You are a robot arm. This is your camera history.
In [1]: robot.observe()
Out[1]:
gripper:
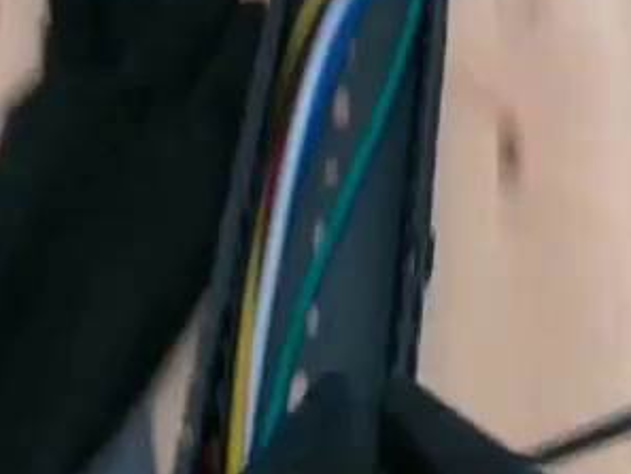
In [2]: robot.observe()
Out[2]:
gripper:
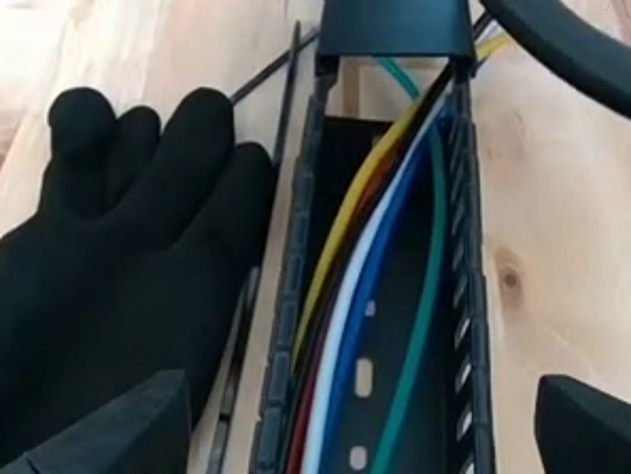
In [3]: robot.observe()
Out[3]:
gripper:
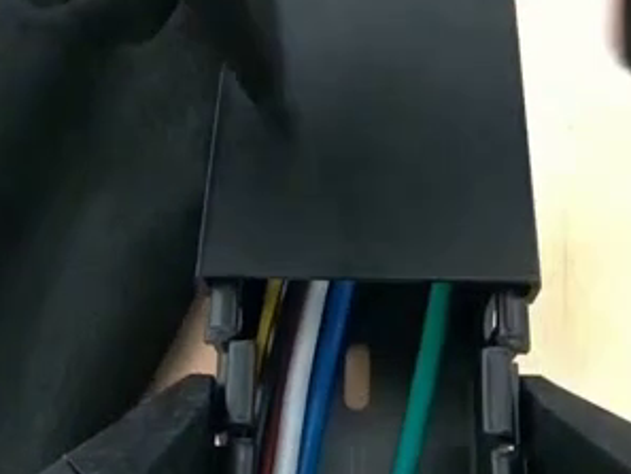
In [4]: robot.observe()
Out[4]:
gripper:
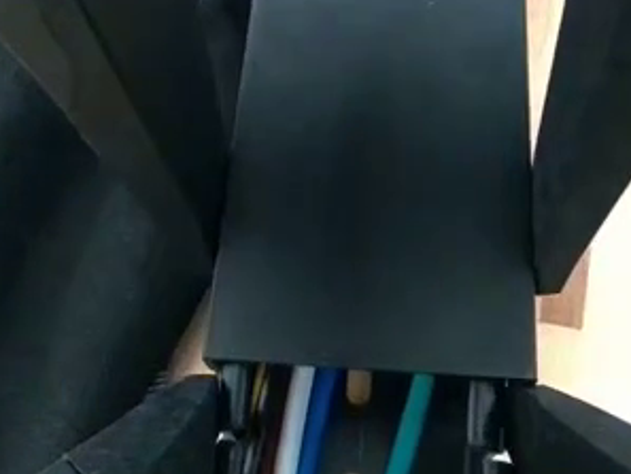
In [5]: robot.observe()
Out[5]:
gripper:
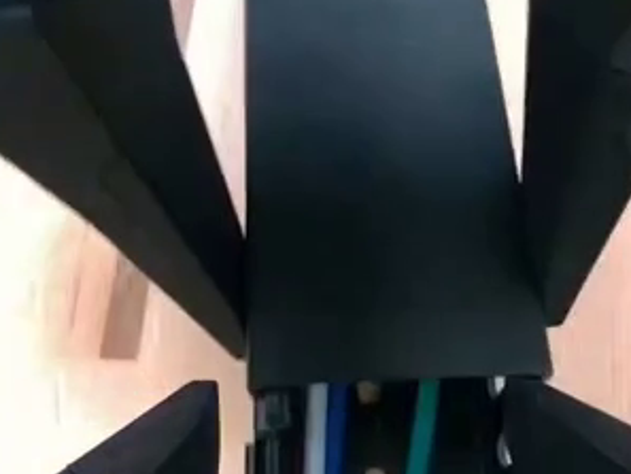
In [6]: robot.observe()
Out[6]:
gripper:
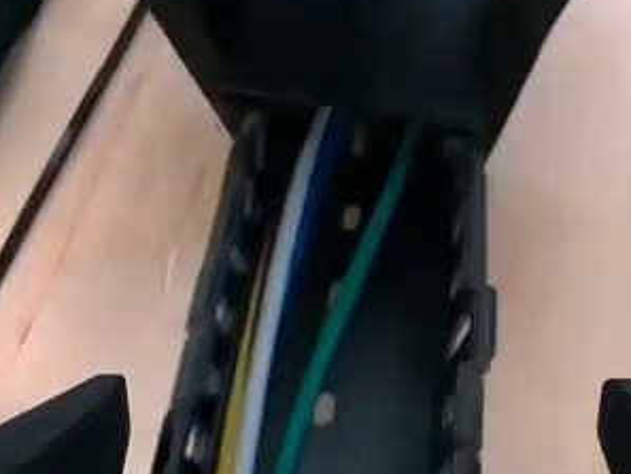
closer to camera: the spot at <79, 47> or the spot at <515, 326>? spot at <515, 326>
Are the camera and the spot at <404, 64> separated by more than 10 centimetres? yes
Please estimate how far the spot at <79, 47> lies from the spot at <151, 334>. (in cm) 9.6
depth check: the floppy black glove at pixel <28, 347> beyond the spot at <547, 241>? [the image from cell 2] no
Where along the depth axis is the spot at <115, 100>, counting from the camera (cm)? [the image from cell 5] 8.5
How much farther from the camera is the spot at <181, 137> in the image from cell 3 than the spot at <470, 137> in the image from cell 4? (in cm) 5.3
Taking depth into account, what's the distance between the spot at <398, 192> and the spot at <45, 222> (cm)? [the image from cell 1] 10.6
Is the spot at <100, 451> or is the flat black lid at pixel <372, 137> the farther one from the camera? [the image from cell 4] flat black lid at pixel <372, 137>
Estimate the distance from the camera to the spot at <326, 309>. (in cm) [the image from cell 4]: 10.0
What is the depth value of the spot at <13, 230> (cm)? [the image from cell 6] 17.6
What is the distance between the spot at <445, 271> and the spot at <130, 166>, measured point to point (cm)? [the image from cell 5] 5.6
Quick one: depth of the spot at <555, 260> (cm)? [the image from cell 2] 23.1
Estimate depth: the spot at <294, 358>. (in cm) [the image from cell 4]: 9.8
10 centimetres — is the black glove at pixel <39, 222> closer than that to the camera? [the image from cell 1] no
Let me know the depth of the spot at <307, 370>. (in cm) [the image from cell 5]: 11.1
